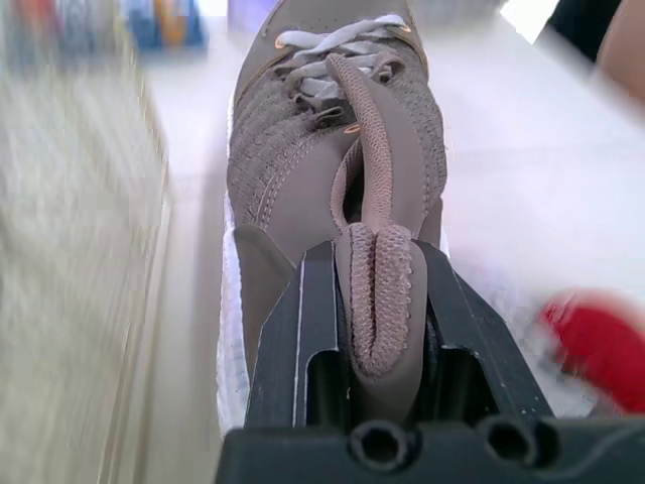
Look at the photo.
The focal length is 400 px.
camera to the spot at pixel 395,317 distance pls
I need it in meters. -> roughly 0.063 m
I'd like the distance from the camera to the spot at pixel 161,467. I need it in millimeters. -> roughly 193 mm
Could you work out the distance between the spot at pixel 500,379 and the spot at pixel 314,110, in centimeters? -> roughly 10.8 cm
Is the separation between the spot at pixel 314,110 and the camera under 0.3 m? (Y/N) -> Y
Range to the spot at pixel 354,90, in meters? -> roughly 0.113 m
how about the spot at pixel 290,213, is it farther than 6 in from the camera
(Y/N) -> N
